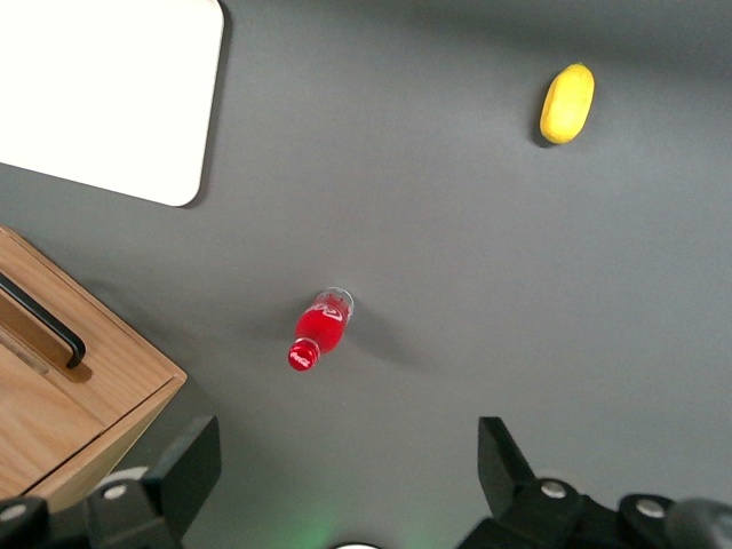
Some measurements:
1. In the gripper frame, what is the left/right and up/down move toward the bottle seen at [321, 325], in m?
Move 0.05 m to the left and 0.04 m down.
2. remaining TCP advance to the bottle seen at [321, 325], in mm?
Around 326 mm to go.
